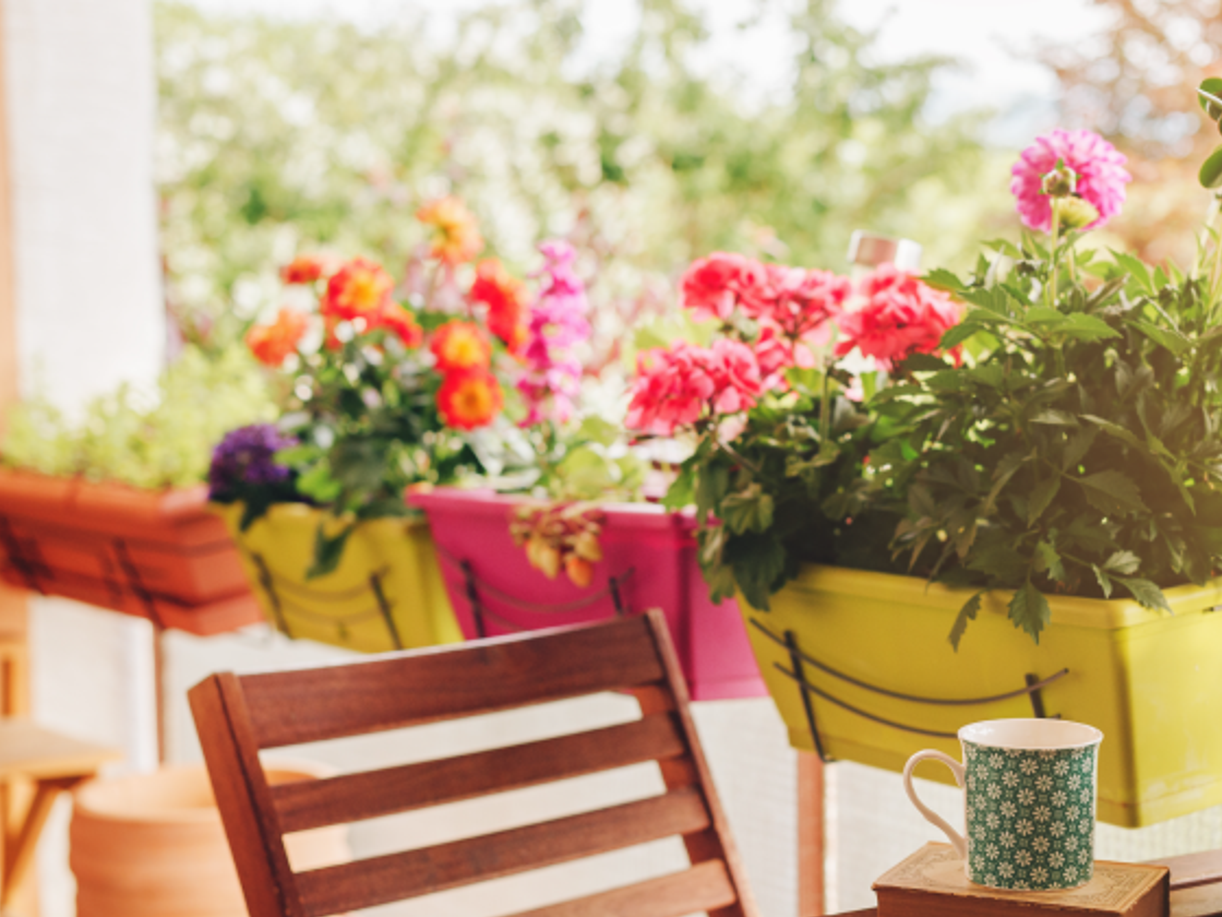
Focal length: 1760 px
Distance (the yellow planter box at x=1079, y=671, the patterned mug at x=1022, y=802) (m) ... 0.2
measured depth of the yellow planter box at x=1079, y=671 (m) ... 1.3
closest between the magenta planter box at x=561, y=601 and the patterned mug at x=1022, y=802 ... patterned mug
estimated depth of point x=1072, y=778 (m) ... 1.1
point x=241, y=732 z distance from camera (m) ... 1.3
depth to point x=417, y=407 (m) ... 2.1
